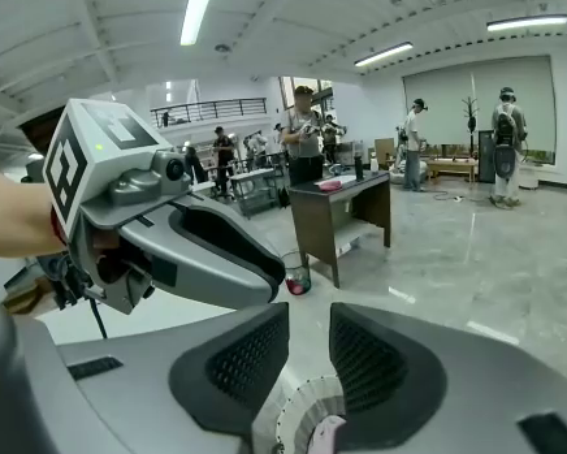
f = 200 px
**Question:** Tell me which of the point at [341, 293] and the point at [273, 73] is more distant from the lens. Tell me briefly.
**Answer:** the point at [273, 73]

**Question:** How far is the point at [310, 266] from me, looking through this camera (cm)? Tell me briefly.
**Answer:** 186 centimetres, roughly.

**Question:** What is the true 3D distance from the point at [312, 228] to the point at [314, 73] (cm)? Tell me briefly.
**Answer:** Best guess: 416 centimetres.

